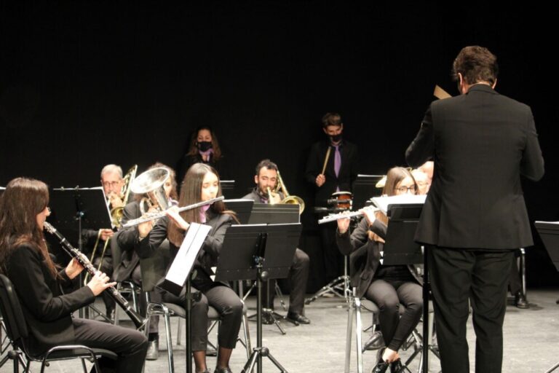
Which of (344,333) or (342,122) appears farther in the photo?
(342,122)

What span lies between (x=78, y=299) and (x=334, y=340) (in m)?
4.34

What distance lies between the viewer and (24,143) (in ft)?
42.9

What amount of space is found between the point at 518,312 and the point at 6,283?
733cm

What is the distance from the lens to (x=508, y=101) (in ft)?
18.3

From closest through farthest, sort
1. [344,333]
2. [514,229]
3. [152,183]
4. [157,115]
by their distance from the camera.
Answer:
[514,229]
[152,183]
[344,333]
[157,115]

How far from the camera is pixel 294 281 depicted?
455 inches

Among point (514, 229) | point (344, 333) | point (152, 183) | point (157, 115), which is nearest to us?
point (514, 229)

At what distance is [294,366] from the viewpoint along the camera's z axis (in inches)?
340

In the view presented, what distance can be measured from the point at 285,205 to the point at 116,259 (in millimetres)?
1508

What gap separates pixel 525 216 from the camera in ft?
18.5

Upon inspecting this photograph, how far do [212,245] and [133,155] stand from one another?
237 inches

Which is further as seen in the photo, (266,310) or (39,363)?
(266,310)

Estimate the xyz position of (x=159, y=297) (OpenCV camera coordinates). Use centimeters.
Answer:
(-74, 68, 810)

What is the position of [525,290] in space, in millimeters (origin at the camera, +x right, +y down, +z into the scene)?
(2387, 1008, 12839)

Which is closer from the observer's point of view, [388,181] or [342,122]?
[388,181]

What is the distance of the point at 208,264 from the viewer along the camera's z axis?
8037 mm

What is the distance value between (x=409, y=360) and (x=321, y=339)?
280 centimetres

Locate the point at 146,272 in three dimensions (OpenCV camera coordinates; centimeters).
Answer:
(-85, 55, 844)

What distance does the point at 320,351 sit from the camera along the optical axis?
943cm

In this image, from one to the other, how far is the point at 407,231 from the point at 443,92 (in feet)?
2.52

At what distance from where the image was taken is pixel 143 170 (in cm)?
1368

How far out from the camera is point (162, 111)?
13.8 metres
